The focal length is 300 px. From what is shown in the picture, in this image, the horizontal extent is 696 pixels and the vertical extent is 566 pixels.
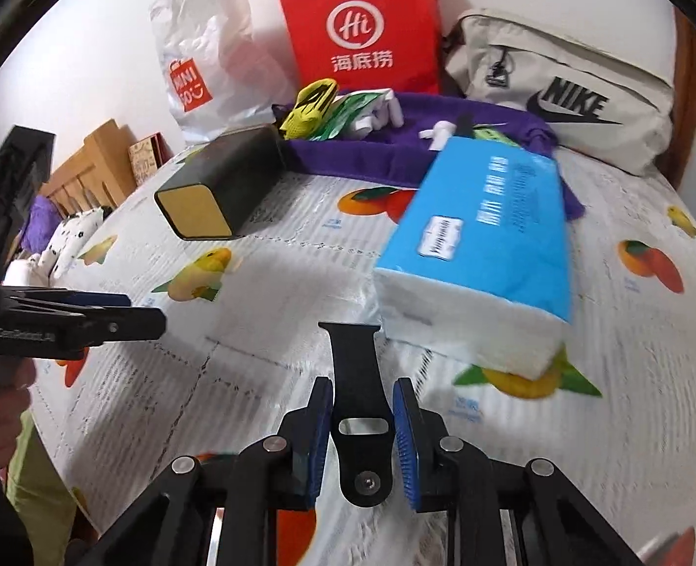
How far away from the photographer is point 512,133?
30.5 cm

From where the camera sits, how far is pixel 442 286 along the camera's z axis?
0.12 metres

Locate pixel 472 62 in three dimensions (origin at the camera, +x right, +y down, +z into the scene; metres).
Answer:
(0.169, -0.322, 0.321)

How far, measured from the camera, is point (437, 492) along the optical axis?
2.39 inches

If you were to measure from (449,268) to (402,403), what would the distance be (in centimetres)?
5.6

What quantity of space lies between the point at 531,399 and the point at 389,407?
7.4cm

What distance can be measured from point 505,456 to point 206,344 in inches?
7.36

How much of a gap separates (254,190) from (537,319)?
0.848ft

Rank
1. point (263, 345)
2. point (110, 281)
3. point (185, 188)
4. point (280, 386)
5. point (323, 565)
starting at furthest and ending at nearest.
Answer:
point (110, 281) > point (185, 188) > point (263, 345) > point (280, 386) > point (323, 565)

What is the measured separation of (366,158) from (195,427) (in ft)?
0.83

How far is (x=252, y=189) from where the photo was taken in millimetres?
269

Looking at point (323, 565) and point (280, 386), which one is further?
point (280, 386)

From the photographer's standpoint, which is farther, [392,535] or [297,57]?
[297,57]

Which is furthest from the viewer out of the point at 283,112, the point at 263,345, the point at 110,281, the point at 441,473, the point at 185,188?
the point at 283,112

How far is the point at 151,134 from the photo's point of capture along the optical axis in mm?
718

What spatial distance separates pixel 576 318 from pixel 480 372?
0.08 m

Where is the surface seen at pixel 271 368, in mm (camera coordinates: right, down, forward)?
(-44, 48, 163)

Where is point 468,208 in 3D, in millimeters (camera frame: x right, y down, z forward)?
(59, -38, 138)

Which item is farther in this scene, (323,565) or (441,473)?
(323,565)

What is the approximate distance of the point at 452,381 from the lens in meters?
0.14

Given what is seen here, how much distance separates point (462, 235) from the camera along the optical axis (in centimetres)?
12.7

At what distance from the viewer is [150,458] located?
0.13 metres

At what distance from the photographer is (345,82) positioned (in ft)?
1.36
